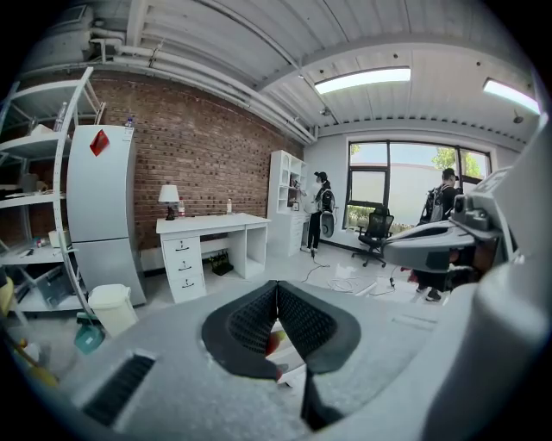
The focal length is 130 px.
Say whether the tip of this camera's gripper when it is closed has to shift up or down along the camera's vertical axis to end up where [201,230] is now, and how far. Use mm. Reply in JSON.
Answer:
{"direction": "down", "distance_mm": 60}

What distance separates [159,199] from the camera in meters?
1.03

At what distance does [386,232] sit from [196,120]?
3.68m

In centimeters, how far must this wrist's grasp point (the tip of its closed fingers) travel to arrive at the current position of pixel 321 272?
191.7

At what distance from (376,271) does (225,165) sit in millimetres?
2895

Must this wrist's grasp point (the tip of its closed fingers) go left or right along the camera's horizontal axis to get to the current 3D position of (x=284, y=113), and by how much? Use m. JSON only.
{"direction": "right", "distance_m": 0.138}

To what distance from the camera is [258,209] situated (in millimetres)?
2413

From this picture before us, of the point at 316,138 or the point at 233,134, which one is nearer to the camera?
the point at 233,134

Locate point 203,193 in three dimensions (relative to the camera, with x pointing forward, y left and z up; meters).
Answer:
(1.644, 0.986, 0.334)

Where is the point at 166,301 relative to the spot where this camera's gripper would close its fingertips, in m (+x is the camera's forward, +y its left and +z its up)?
(0.802, 1.068, -0.771)

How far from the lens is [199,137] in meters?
1.43

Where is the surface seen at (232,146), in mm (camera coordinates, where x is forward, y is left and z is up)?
(1818, 670, 1100)

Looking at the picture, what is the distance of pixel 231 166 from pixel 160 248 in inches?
59.20

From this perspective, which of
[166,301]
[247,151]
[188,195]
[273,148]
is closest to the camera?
[166,301]

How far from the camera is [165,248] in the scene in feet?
2.75

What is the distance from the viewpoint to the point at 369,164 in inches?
97.28

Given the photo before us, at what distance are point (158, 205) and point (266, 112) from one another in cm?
215.9

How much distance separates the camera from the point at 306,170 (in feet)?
9.67

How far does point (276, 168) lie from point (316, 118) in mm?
1615

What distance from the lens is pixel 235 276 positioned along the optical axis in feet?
5.06

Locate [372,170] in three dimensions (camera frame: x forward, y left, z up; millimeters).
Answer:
(2432, -2157, 1067)

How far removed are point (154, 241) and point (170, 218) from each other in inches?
18.60

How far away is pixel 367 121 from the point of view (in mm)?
2038

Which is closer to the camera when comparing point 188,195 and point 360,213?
point 188,195

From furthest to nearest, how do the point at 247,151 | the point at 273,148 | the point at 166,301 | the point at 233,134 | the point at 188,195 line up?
the point at 273,148 > the point at 247,151 > the point at 233,134 > the point at 188,195 > the point at 166,301

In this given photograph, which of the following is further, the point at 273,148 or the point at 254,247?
the point at 273,148

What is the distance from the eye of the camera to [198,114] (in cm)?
133.2
